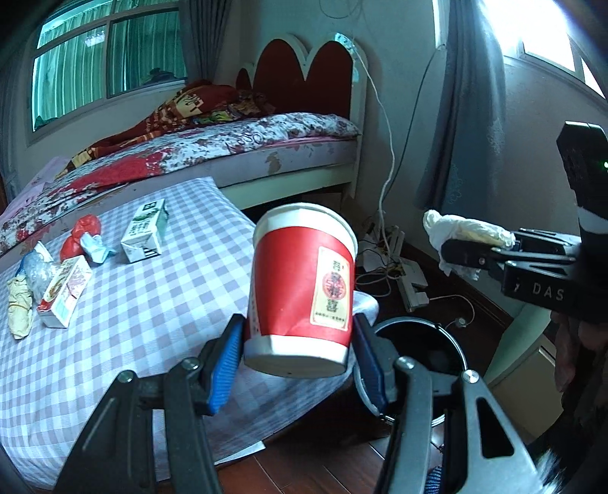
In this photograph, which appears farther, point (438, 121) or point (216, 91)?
point (216, 91)

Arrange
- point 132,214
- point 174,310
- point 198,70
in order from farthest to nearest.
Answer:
point 198,70
point 132,214
point 174,310

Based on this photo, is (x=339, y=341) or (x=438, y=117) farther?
(x=438, y=117)

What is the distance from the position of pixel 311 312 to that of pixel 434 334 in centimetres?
44.9

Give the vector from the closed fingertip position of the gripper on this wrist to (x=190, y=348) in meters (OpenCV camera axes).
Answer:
(-0.092, 0.042, 0.046)

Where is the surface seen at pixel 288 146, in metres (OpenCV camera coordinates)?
(-0.029, -0.388, 0.732)

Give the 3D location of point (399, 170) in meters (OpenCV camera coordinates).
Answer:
(0.423, -0.367, 0.851)

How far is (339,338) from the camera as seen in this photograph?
0.326 feet

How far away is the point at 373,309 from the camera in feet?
0.742

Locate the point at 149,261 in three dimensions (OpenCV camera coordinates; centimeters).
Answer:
(-20.1, 0.2, 27.3)

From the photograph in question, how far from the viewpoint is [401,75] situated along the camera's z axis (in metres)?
0.632

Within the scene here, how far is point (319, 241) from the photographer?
4.55 inches

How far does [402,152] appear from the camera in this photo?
802 mm

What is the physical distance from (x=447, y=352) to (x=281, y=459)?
17.45 inches

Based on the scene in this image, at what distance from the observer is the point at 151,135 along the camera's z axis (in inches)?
40.28

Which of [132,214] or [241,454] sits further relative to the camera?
[132,214]

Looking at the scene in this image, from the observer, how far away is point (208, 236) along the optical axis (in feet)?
1.032

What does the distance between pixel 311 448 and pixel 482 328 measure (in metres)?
0.724

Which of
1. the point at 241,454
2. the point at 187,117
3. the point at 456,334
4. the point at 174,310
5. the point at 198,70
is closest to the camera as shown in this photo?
the point at 174,310

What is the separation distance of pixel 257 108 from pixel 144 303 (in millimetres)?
1419

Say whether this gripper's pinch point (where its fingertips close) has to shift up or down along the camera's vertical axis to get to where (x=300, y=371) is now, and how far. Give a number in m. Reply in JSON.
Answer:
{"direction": "down", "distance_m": 0.022}

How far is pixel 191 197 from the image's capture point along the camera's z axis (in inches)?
17.16

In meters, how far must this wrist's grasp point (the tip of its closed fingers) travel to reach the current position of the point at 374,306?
0.125

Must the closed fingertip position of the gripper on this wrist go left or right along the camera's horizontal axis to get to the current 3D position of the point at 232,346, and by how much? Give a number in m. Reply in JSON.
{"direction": "left", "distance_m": 0.027}

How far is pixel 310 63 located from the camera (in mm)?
889

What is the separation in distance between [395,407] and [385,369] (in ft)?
0.049

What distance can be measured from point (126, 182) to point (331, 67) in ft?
3.234
